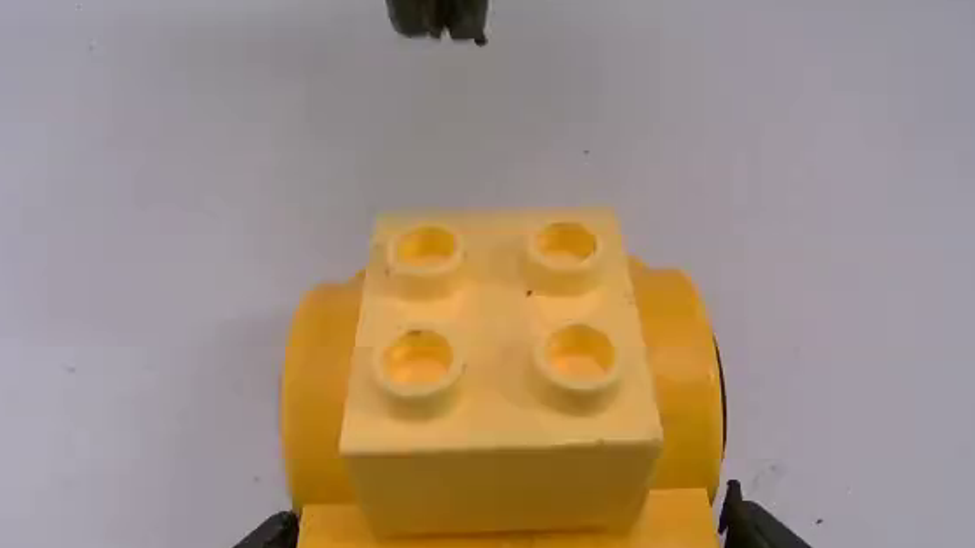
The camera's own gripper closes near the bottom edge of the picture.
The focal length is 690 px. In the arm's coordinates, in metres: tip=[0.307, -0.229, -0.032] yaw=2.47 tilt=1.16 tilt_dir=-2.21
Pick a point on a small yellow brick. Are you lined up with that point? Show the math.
Small yellow brick: at (501, 412)
Where the gripper would land if it went straight down: (513, 545)
Offset right in the picture ≈ 0.001 m
Offset up in the picture ≈ 0.001 m
Picture right, in the arm's axes = (cos(yaw), sin(yaw)) = (cos(2.47), sin(2.47)) = (-0.783, 0.622)
Picture up, in the arm's axes = (-sin(yaw), cos(yaw)) = (-0.622, -0.783)
Move = offset right × picture right + offset up × picture up = 0.001 × (-0.783, 0.622) + 0.001 × (-0.622, -0.783) = (-0.001, 0.000) m
Goal = tip + move = (0.307, -0.229) + (-0.001, 0.000) = (0.306, -0.229) m
Length of the move = √((-0.001)² + 0.000²) = 0.001 m
Lined up (within 0.02 m)? 0.001 < 0.02, so yes
